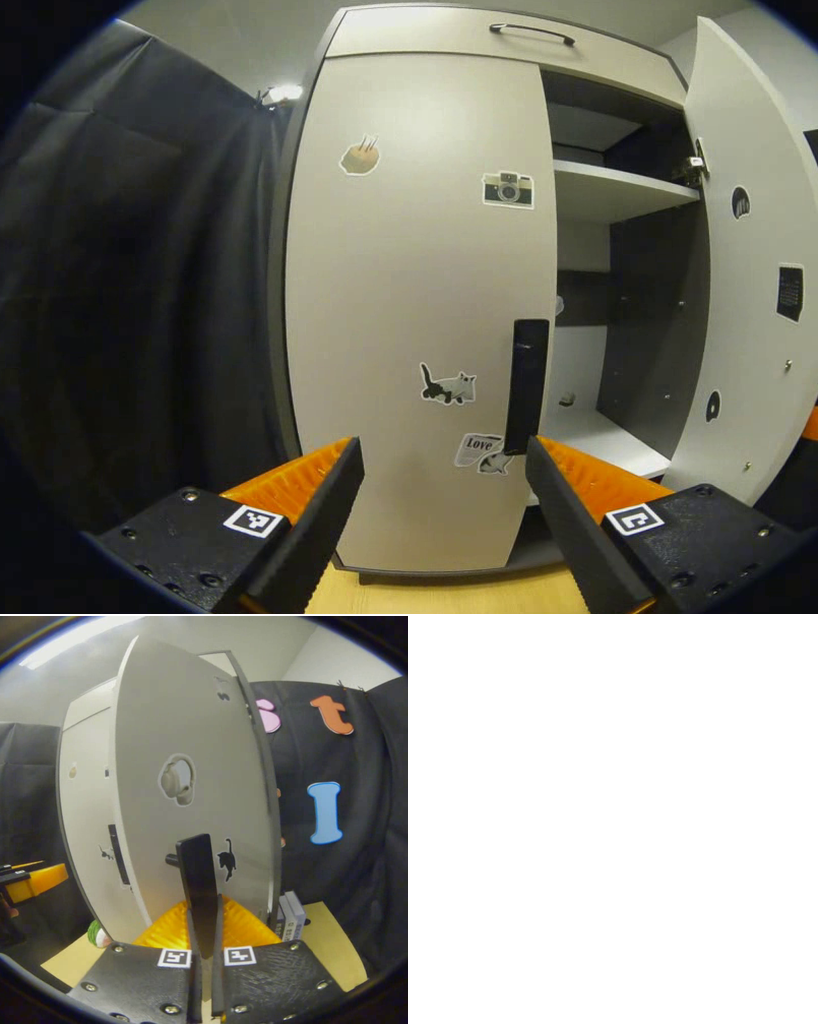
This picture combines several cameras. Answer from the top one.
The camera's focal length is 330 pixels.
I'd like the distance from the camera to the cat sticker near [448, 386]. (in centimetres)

28.3

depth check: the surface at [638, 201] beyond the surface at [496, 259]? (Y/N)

Y.

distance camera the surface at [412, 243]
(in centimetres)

27.2

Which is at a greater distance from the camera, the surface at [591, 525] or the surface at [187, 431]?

surface at [187, 431]

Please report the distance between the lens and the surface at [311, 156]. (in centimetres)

26.6

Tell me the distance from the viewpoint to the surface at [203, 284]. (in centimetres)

78.9

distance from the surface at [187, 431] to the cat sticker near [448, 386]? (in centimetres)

83.4

